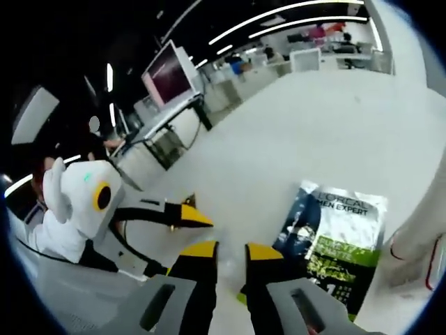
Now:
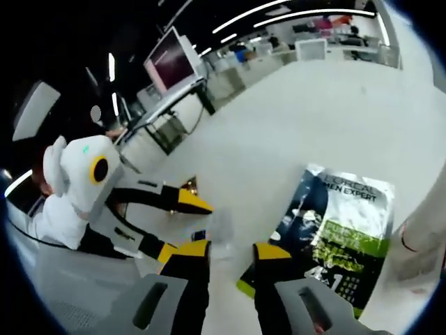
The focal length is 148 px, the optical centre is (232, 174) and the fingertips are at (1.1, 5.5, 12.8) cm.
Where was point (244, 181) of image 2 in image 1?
[241, 199]
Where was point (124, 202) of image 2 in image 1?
[125, 219]
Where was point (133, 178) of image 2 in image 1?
[135, 197]
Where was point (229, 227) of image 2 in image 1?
[229, 246]
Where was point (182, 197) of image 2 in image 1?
[184, 213]
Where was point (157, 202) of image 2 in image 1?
[159, 218]
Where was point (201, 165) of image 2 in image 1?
[200, 180]
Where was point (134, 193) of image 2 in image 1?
[136, 212]
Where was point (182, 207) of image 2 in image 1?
[184, 225]
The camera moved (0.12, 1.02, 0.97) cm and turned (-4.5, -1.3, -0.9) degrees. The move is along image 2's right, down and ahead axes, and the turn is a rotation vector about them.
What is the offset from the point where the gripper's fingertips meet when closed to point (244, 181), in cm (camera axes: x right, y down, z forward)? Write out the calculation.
In image 1: (241, 199)
Lens distortion: small
Without the rotation = (241, 199) rotated by (4.5, 1.3, 0.9) degrees = (244, 187)
Shift in y = 187 - 181 = 6 px, too small to triangulate
Depth by eye ≈ 19.9 cm
Right of the camera = (x - centre x) * depth / focal length = (244 - 232) * 19.9 / 148 = 1.6 cm
Down from the camera = (y - centre y) * depth / focal length = (181 - 174) * 19.9 / 148 = 0.9 cm
From the fingertips = (right, down, depth) - fingertips = (1.6, 0.9, 19.9) - (1.1, 5.5, 12.8) = (0.5, -4.6, 7.1) cm
Is that point where the fingertips would close? no
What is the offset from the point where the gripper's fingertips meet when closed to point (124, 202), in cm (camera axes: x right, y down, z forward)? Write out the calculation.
In image 1: (125, 219)
Lens distortion: too large to triangulate
Depth by eye ≈ 15.2 cm
Right of the camera ≈ -13.9 cm
Down from the camera ≈ 3.5 cm
From the fingertips = (right, down, depth) - fingertips = (-13.9, 3.5, 15.2) - (1.1, 5.5, 12.8) = (-15.0, -2.0, 2.4) cm
Is that point where the fingertips would close? no
